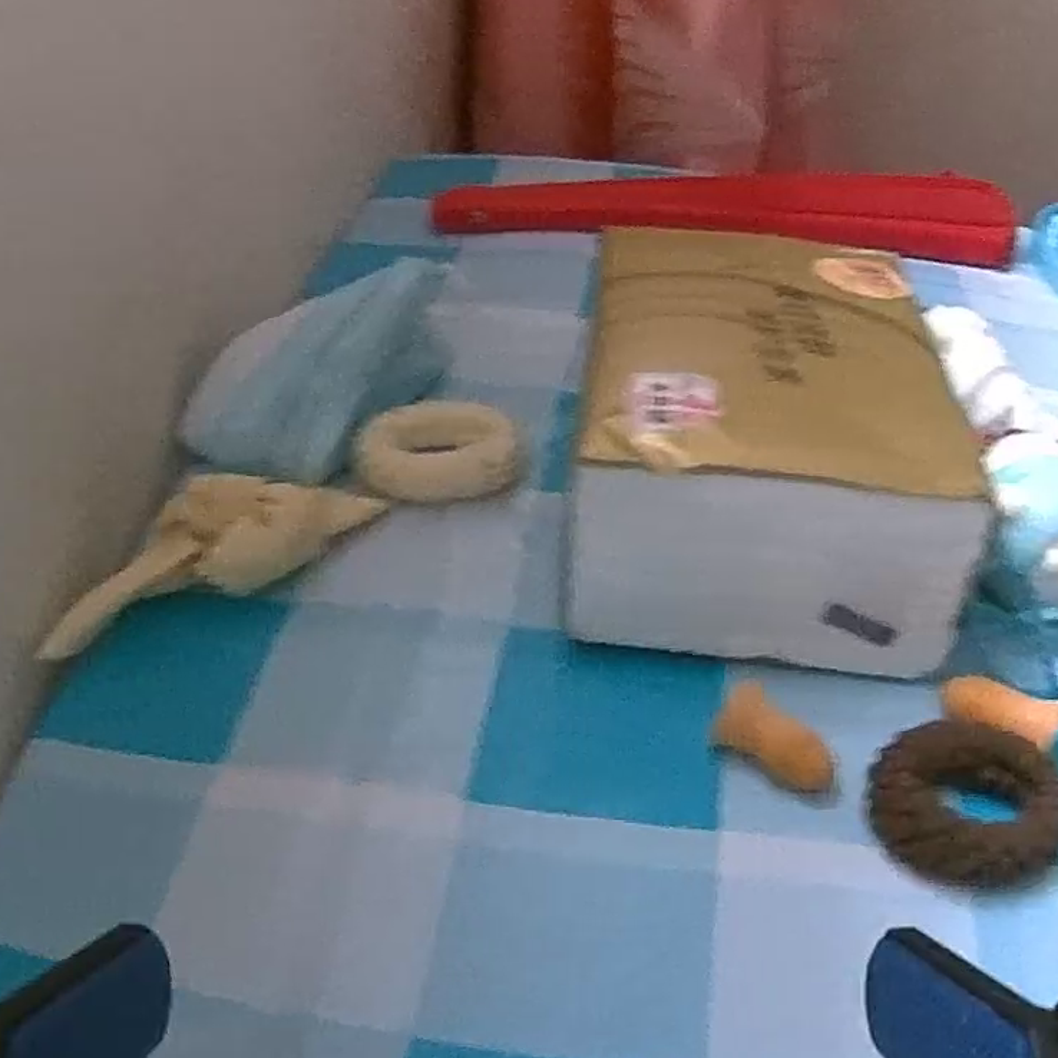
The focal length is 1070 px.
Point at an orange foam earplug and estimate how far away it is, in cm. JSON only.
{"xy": [750, 726], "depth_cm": 23.6}
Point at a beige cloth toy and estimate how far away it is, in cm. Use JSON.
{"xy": [232, 532], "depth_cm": 26.3}
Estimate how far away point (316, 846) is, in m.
0.224
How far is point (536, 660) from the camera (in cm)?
26.5
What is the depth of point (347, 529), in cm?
29.4
